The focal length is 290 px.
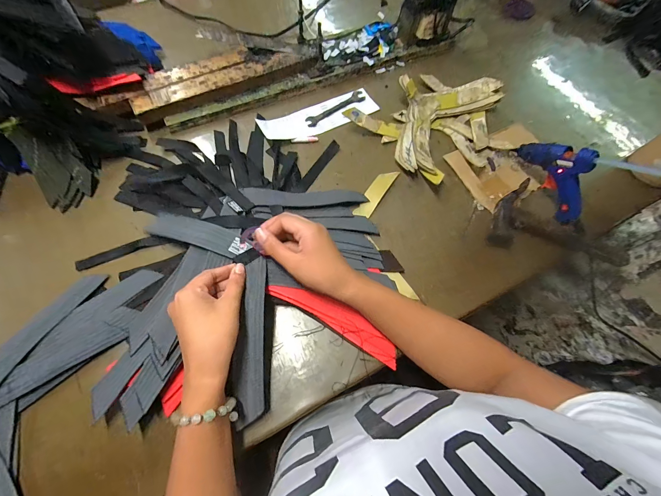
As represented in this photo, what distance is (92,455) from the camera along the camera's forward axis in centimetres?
31.4

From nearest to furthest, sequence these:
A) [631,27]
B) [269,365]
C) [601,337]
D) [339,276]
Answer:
[339,276] < [269,365] < [601,337] < [631,27]

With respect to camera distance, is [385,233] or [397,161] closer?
[385,233]

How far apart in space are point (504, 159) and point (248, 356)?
491 millimetres

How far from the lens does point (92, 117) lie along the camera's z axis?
1.467ft

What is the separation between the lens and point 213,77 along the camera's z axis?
479 mm

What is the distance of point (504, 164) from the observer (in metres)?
0.475

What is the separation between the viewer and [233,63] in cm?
49.4

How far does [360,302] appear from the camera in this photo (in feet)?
1.027

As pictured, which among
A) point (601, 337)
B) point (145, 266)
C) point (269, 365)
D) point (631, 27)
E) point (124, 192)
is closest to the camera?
point (269, 365)

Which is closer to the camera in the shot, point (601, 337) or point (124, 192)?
point (124, 192)

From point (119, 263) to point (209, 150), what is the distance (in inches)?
8.44

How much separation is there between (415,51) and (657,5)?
599 millimetres

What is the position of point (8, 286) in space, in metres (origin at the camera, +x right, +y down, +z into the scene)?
(-0.427, 0.051, 0.381)

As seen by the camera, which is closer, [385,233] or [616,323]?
[385,233]

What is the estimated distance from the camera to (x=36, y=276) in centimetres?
38.8

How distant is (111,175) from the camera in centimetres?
44.6

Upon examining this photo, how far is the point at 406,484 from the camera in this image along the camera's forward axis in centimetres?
19.6

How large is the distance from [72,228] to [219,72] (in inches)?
13.13

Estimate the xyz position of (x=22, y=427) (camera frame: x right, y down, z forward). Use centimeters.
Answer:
(-34.2, 19.9, 32.0)

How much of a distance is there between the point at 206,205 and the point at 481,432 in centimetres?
38.7

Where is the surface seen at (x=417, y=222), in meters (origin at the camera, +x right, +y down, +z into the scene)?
(0.130, -0.038, 0.430)

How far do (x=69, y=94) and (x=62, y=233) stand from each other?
0.207m
